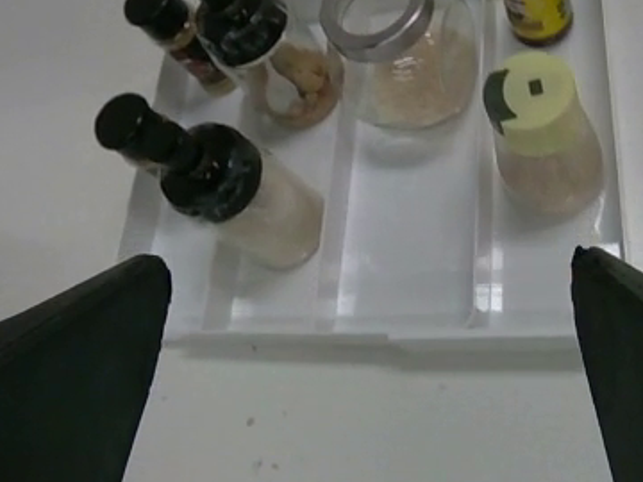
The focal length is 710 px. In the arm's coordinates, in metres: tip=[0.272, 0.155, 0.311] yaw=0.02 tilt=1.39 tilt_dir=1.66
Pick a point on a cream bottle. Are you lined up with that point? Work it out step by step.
Cream bottle: at (542, 134)
Where the gripper would land if it went straight down: (560, 445)
Gap right in the image ≈ 0.021 m (as if seen from straight overhead; perspective puts the point's pixel left of the landing spot)
Gap up in the image ≈ 0.134 m
Image right, in the arm's axes = (cos(yaw), sin(yaw)) = (cos(0.02), sin(0.02)) = (1.000, 0.020)
Image up, in the arm's axes = (-sin(yaw), cos(yaw)) = (-0.020, 1.000)
Move = gap right × image right + gap up × image up = 0.021 × (1.000, 0.020) + 0.134 × (-0.020, 1.000) = (0.018, 0.134) m
New position = tip + move = (0.272, 0.155) + (0.018, 0.134) = (0.290, 0.289) m
Distance to move = √(0.018² + 0.134²) = 0.135 m
Lined up (within 0.02 m)? 0.135 ≥ 0.02, so no
